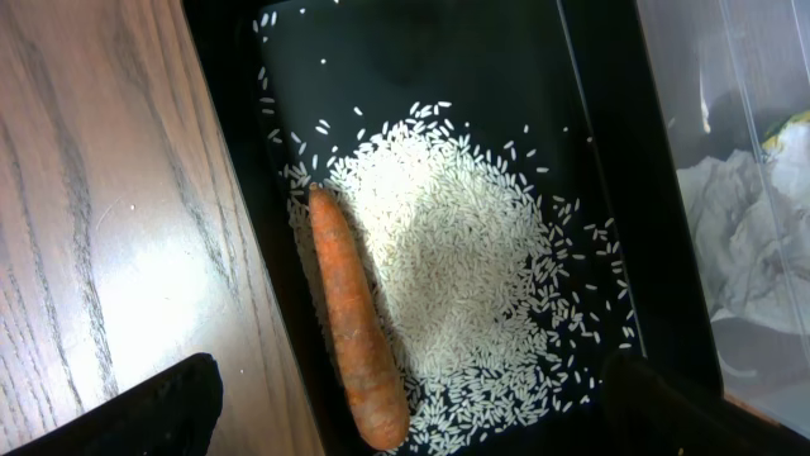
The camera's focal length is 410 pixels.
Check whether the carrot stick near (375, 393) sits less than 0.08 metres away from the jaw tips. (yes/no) No
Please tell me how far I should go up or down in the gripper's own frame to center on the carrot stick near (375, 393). Down: 0.077 metres
